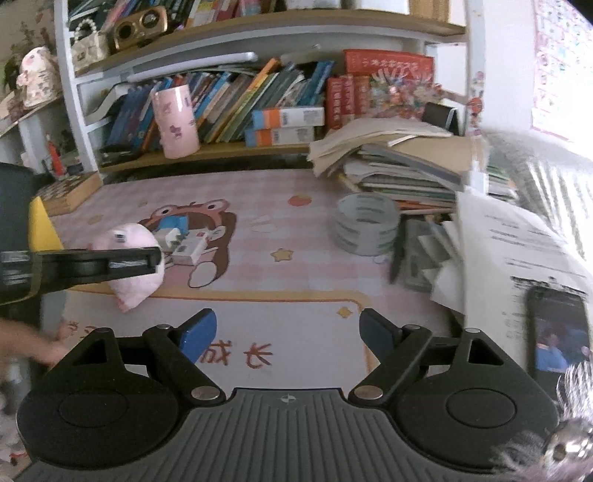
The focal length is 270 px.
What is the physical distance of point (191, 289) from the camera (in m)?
0.294

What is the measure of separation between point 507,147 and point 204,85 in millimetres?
819

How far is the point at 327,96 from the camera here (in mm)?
533

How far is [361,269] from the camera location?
0.303 meters

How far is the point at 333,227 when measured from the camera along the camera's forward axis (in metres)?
0.373

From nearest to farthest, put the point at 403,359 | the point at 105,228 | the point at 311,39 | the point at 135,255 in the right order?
1. the point at 403,359
2. the point at 135,255
3. the point at 105,228
4. the point at 311,39

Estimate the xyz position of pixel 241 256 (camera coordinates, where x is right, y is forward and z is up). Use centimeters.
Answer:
(-5.4, 33.6, -1.2)

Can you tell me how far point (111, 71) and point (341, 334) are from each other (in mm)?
851

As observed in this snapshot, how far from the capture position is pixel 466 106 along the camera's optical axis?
419 mm

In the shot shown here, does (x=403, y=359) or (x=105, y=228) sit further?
(x=105, y=228)

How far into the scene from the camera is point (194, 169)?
0.639m

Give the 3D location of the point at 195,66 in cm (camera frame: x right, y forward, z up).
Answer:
(-20.2, 49.9, 40.2)

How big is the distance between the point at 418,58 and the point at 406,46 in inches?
7.68

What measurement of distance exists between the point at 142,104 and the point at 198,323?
69.7 centimetres

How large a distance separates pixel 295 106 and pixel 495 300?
1.716ft

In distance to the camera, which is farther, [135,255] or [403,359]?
[135,255]

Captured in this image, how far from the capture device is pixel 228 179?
21.23 inches

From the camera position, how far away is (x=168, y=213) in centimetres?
44.5

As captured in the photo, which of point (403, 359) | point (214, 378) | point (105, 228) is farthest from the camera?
point (105, 228)

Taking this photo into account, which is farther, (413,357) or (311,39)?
(311,39)

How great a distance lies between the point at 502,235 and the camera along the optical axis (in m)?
0.235

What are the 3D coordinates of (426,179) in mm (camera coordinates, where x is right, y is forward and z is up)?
(199, 351, 95)

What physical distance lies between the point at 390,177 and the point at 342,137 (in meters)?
0.103
